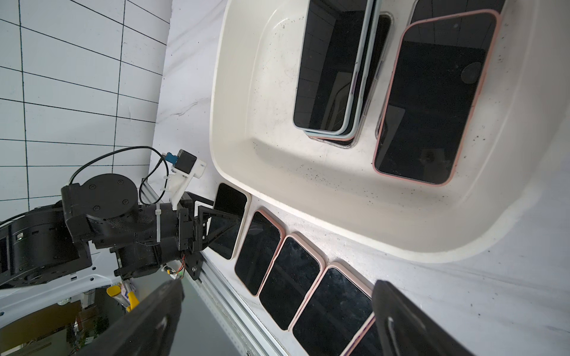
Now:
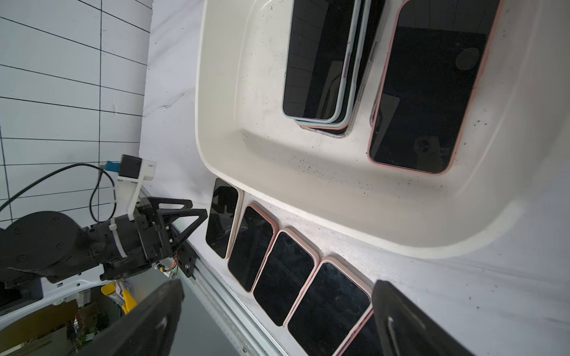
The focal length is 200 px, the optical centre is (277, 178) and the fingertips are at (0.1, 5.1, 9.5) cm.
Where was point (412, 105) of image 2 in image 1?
[416, 119]
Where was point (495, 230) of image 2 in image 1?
[492, 237]
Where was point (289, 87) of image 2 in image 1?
[298, 98]
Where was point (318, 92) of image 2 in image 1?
[324, 102]
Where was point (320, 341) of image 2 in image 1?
[324, 346]
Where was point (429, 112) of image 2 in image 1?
[432, 126]
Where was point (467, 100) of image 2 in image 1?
[466, 117]
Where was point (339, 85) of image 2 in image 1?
[346, 100]
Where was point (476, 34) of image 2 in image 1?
[479, 50]
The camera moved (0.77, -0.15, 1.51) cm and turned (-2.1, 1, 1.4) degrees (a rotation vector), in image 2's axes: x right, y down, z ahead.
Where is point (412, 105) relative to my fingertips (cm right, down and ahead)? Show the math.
Same point in image 1: (416, 119)
Lens distortion: small
Without the rotation = (416, 119) rotated by (2.1, -1, -1.4) degrees = (411, 108)
Parallax in y = 108 - 105 = 3 px, too small to triangulate
Depth ≈ 20.2 cm
Right of the camera ≈ 13.7 cm
Down from the camera ≈ -6.9 cm
Offset = (right, down, depth) - fingertips = (13.7, -6.9, 20.2) - (0.1, 5.1, 9.5) = (13.6, -12.0, 10.7) cm
Between the fingers? no
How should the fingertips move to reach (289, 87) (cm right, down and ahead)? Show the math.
Same point in image 1: (298, 98)
Lens distortion: small
Without the rotation = (298, 98) rotated by (2.1, -1, -1.4) degrees = (293, 89)
Parallax in x = 293 - 289 = 4 px, too small to triangulate
Depth ≈ 24.1 cm
Right of the camera ≈ 1.4 cm
Down from the camera ≈ -10.2 cm
Offset = (right, down, depth) - fingertips = (1.4, -10.2, 24.1) - (0.1, 5.1, 9.5) = (1.3, -15.3, 14.6) cm
Between the fingers? no
